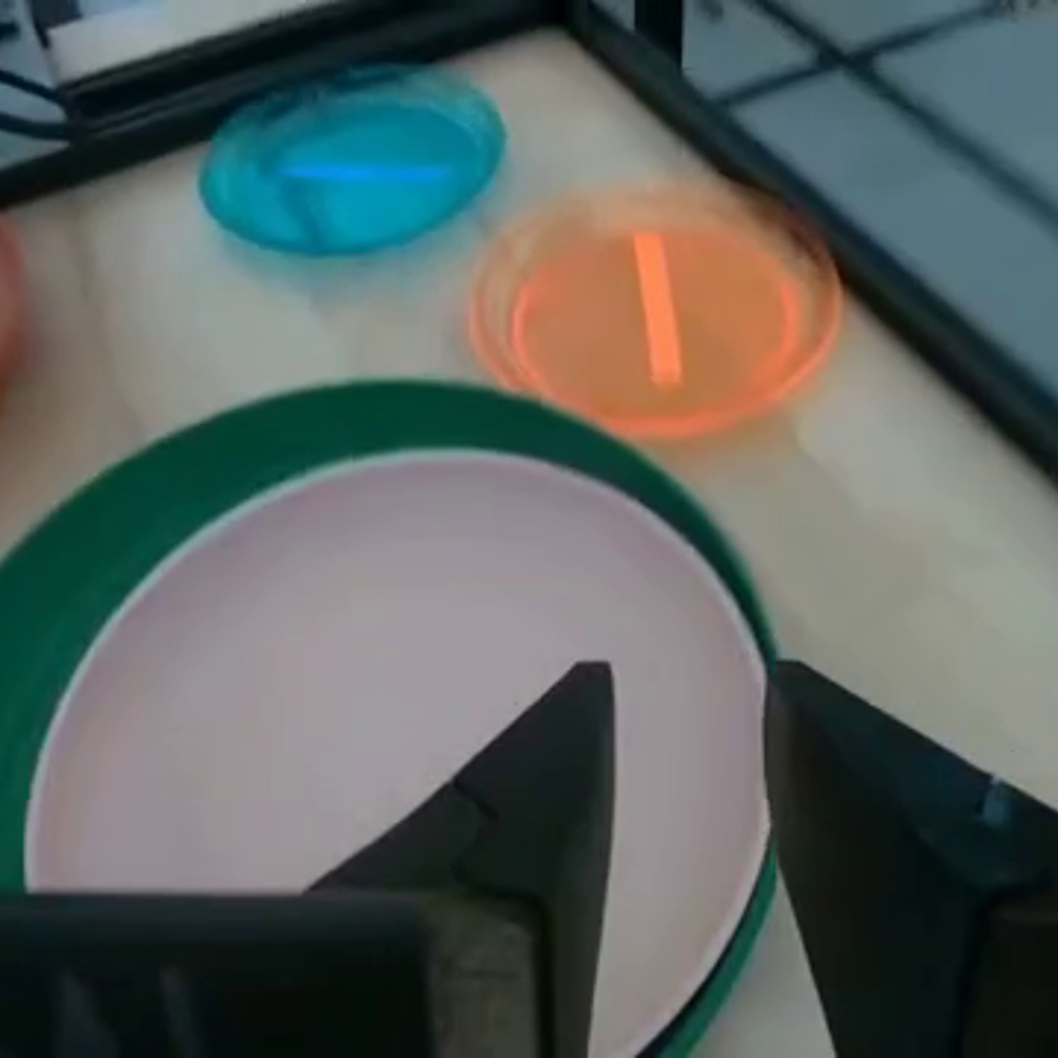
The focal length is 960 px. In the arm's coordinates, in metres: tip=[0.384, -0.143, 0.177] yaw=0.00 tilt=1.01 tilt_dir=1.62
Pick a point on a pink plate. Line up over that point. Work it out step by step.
Pink plate: pixel (386, 706)
Spot straight below the gripper: (686, 985)
Gap right in the picture ~ -0.086 m
Gap up in the picture ~ 0.081 m
Picture right, in the arm's axes = (cos(yaw), sin(yaw)) = (cos(0.00), sin(0.00)) = (1.000, 0.000)
Picture up, in the arm's axes = (-sin(yaw), cos(yaw)) = (0.000, 1.000)
Move = gap right * picture right + gap up * picture up = -0.086 * (1.000, 0.000) + 0.081 * (0.000, 1.000) = (-0.086, 0.081) m
New position = tip + move = (0.384, -0.143) + (-0.086, 0.081) = (0.298, -0.062) m
Length of the move = sqrt((-0.086)**2 + 0.081**2) = 0.118 m
Lined up to begin with (within 0.02 m)? 0.118 >= 0.02, so no
